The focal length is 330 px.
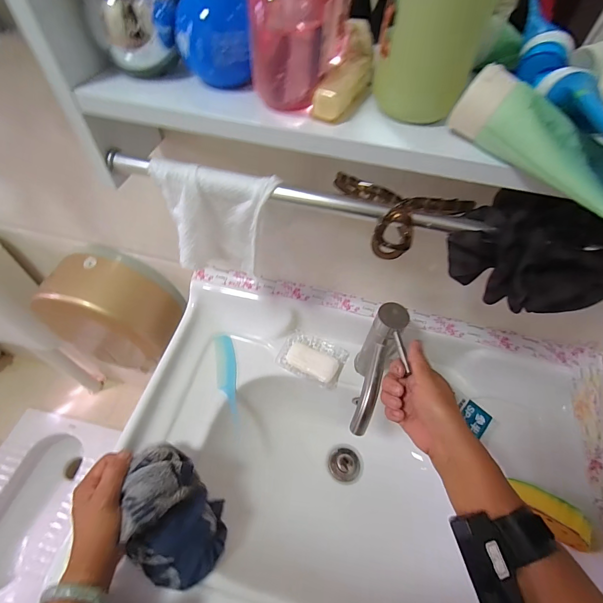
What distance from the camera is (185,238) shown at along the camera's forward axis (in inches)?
13.94

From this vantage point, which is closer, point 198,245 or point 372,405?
point 198,245

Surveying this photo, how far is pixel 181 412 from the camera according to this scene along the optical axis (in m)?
0.55

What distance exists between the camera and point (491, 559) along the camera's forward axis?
10.92 inches

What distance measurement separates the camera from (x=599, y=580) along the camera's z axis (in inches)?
16.57

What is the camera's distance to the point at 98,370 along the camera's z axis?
1.35m

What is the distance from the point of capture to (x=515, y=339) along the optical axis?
0.55 m

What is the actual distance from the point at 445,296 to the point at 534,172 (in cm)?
34.9

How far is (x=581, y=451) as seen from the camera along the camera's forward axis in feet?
1.67

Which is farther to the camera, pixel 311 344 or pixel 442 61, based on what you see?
pixel 311 344

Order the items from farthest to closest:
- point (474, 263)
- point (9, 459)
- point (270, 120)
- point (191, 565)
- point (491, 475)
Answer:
point (9, 459)
point (191, 565)
point (491, 475)
point (474, 263)
point (270, 120)

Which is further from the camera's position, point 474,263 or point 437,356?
point 437,356

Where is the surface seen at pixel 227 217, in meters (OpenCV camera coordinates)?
(-0.080, -0.091, 0.358)

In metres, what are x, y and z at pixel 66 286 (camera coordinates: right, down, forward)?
(-0.427, -0.028, 0.601)

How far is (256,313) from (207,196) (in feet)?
1.08

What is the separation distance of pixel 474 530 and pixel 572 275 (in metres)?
0.23

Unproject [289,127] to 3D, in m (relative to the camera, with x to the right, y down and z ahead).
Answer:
(-0.009, -0.133, 0.253)

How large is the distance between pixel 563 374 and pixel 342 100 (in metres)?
0.57

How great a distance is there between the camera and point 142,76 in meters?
0.29

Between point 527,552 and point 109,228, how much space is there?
0.78 meters

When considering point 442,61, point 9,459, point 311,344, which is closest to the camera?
point 442,61

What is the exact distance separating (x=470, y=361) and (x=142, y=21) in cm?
61.4

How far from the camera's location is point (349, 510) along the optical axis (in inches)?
24.31
